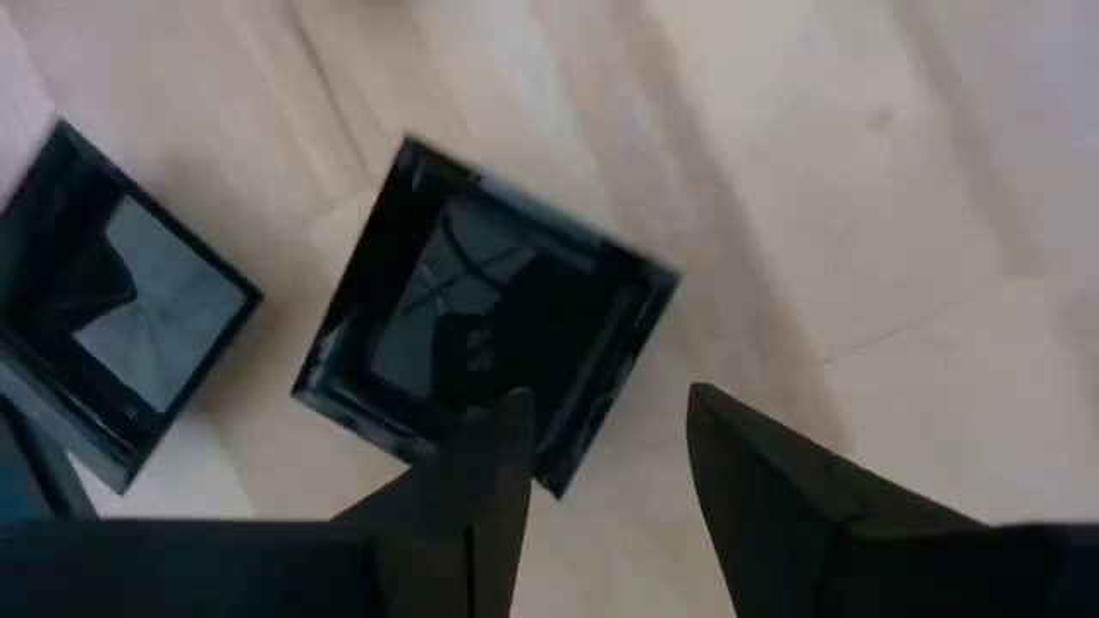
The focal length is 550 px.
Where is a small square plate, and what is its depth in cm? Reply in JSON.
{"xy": [493, 302], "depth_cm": 11.7}
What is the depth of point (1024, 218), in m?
0.111
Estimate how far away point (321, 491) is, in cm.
13.9
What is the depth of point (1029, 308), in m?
0.113
